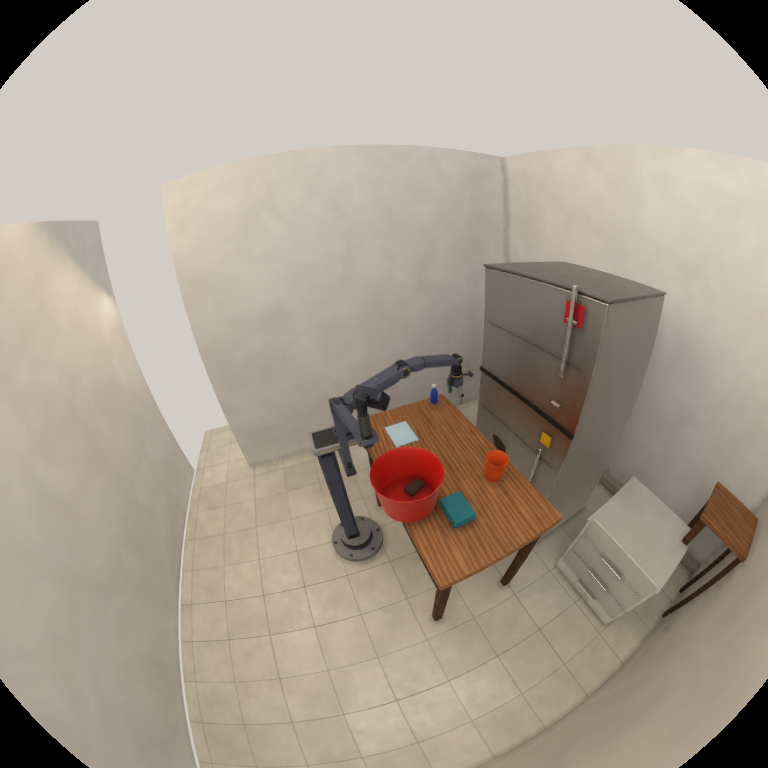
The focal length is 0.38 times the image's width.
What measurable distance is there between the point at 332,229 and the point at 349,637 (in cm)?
267.4

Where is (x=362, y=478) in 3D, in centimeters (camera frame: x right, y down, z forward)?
(-18.1, 79.6, 236.9)

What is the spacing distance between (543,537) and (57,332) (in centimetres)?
338.9

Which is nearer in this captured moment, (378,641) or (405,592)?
(378,641)

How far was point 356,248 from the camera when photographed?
201.0 cm

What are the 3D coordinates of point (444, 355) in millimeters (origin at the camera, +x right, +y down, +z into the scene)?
(293, -138, 1391)

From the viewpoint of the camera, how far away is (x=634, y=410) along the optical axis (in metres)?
1.558

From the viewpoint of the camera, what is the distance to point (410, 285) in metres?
2.297

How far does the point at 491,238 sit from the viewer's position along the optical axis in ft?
7.628

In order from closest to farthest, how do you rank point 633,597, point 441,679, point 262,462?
point 633,597, point 441,679, point 262,462

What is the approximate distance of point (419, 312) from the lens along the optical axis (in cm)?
244.1

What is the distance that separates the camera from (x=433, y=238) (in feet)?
7.097

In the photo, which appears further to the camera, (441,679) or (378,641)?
(378,641)

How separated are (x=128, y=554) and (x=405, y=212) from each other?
3074 millimetres

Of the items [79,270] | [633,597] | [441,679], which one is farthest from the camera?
[79,270]

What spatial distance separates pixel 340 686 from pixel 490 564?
3.824 ft

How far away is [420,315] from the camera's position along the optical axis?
2457mm

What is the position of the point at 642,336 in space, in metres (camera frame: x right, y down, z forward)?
(1.191, -0.219, 0.960)

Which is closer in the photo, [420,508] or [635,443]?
[420,508]

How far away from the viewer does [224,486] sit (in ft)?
7.673

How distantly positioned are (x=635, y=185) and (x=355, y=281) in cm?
214.9

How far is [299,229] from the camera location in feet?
5.916

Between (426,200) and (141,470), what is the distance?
3029 mm
